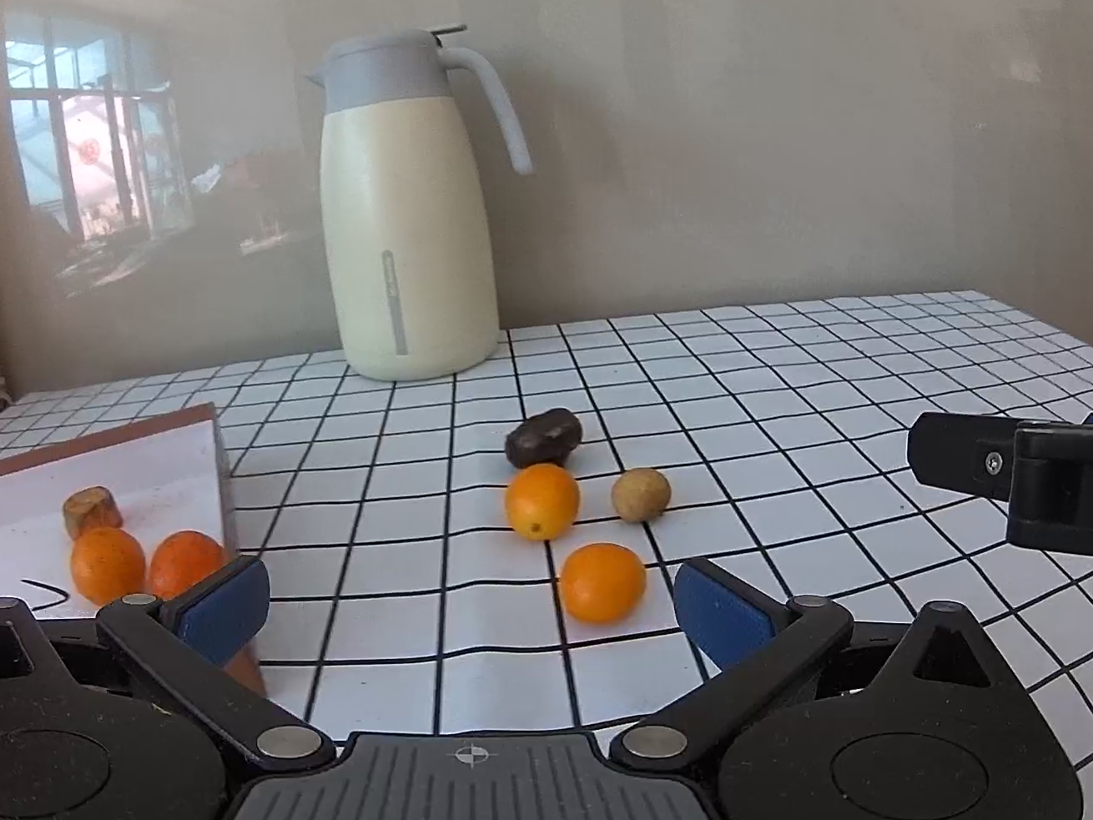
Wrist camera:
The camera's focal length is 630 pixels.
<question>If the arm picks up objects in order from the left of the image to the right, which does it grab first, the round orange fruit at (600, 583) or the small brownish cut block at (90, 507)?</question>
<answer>the small brownish cut block</answer>
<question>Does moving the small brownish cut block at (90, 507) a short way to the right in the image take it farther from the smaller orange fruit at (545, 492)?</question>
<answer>no</answer>
